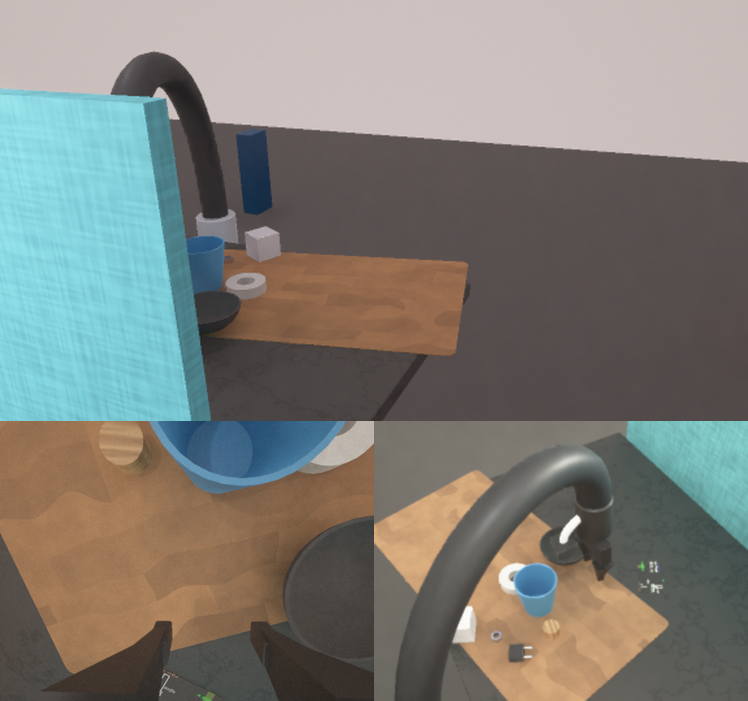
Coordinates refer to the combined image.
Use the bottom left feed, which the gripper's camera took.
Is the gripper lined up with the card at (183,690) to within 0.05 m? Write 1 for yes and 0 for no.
0

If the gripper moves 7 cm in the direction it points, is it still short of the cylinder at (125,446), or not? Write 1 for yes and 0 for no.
0

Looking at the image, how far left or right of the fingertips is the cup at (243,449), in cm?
Right: 2.9 cm

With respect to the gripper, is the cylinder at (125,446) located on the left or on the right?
Left

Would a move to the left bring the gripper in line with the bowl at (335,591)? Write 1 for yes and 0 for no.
0

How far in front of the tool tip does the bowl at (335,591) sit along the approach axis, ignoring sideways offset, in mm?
60 mm

